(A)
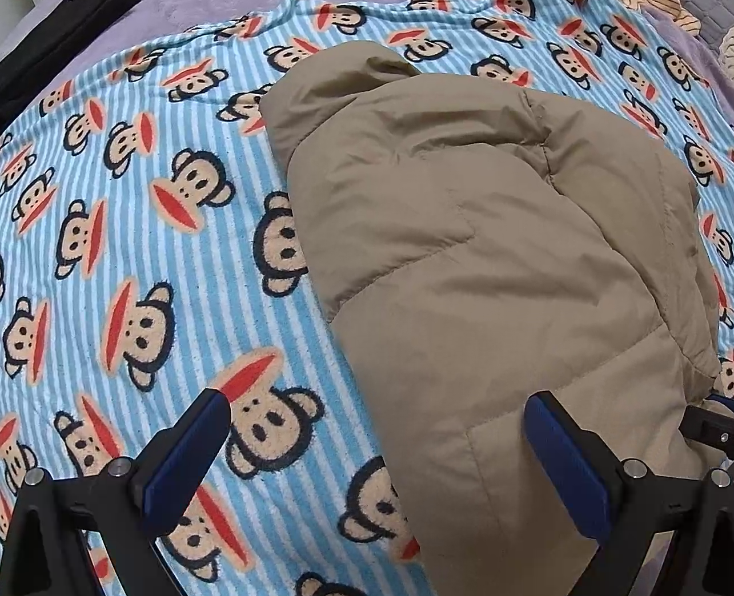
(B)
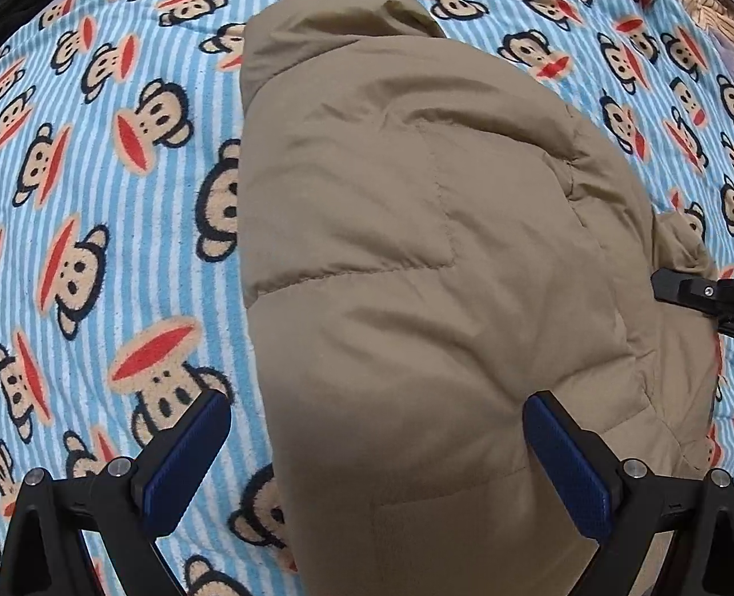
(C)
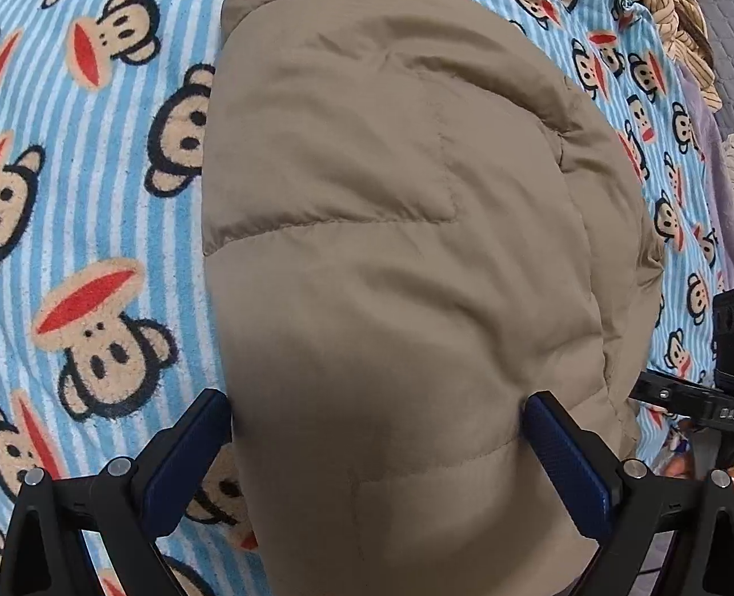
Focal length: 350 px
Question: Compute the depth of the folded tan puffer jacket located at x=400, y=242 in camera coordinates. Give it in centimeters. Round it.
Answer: 10

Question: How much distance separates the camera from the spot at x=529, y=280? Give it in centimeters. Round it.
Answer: 11

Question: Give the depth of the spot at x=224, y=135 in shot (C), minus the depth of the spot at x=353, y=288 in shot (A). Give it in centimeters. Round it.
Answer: -5

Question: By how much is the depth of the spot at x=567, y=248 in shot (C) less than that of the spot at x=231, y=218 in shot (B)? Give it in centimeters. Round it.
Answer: 10

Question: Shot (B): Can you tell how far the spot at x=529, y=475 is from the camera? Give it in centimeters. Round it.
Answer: 10

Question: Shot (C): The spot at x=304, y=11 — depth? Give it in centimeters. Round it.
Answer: 10

